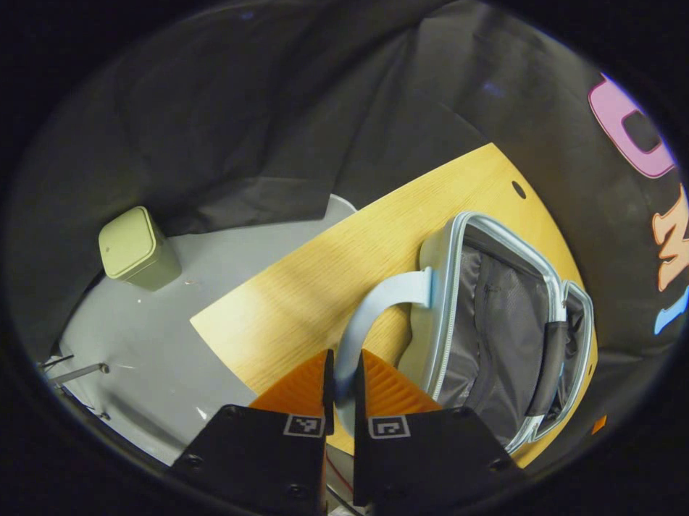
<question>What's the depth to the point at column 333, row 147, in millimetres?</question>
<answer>632 mm or so.</answer>
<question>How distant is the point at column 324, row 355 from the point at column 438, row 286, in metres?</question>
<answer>Approximately 0.090 m.</answer>
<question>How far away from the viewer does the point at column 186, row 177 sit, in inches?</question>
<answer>I'd say 17.6 in.</answer>
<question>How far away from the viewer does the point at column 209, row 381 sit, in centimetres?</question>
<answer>Maybe 56.7 cm.</answer>
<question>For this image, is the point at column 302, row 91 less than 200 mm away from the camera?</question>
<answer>No.</answer>
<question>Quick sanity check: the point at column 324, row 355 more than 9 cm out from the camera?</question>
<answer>Yes.</answer>
